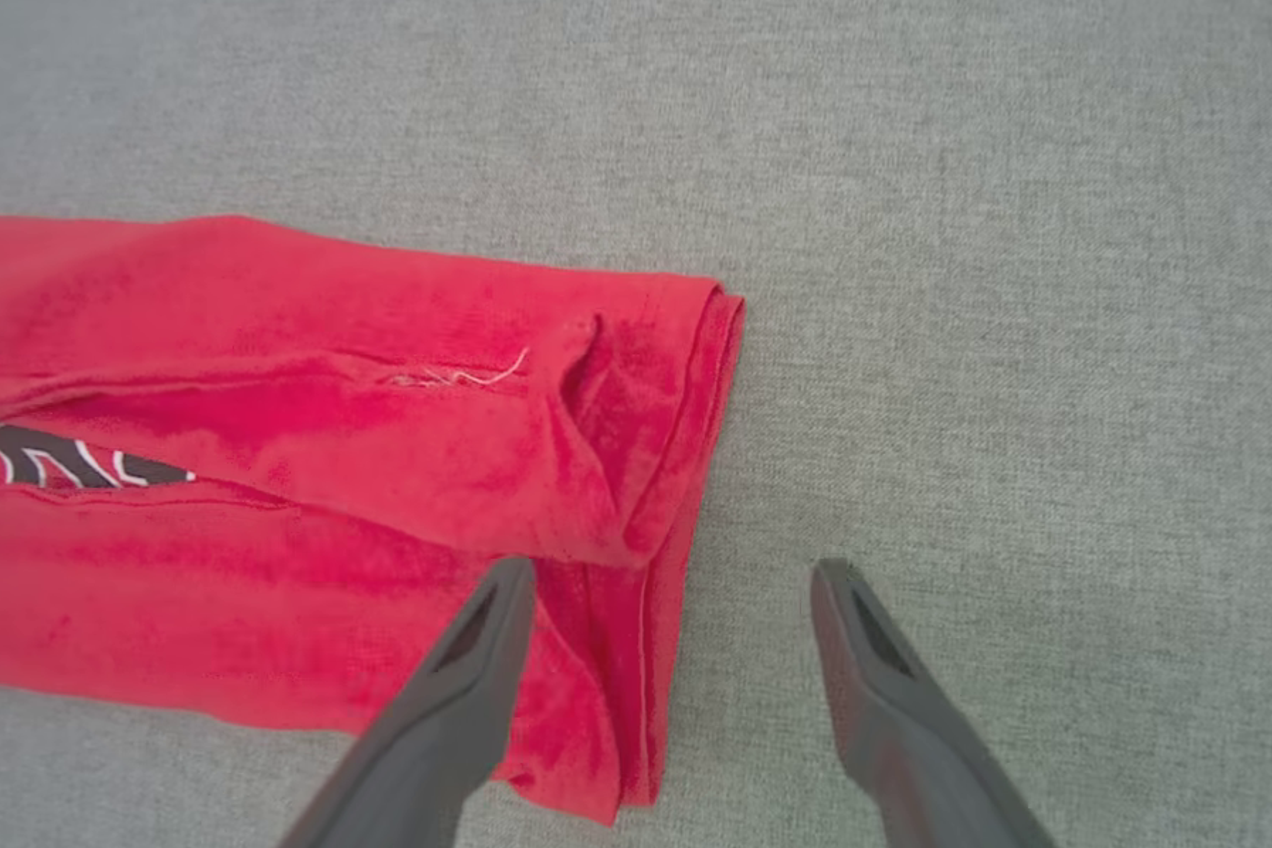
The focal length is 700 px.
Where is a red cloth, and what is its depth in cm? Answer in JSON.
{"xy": [428, 411], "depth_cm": 17.1}
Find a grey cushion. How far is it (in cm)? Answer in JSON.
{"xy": [1128, 213], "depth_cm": 17.3}
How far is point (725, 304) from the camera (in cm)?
17.4
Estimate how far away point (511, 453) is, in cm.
16.1
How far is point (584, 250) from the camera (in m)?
0.193
